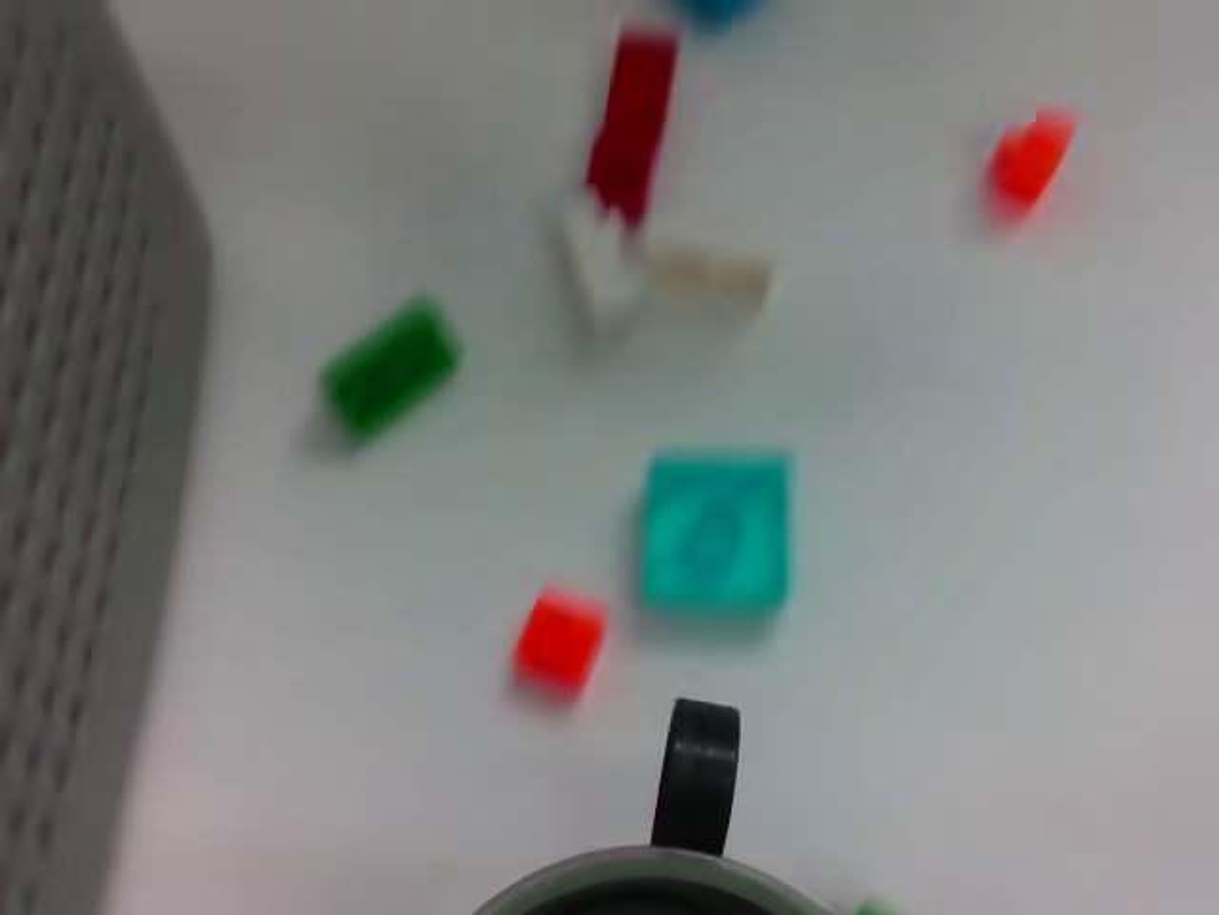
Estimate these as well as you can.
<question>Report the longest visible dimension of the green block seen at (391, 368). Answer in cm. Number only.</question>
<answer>3.7</answer>
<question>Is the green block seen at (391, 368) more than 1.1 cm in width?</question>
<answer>Yep</answer>
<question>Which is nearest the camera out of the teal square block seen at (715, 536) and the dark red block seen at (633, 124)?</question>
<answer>teal square block</answer>
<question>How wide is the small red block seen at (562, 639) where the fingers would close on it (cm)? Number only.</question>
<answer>1.7</answer>
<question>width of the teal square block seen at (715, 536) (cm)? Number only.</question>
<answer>3.4</answer>
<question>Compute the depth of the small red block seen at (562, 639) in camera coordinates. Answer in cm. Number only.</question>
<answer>25.8</answer>
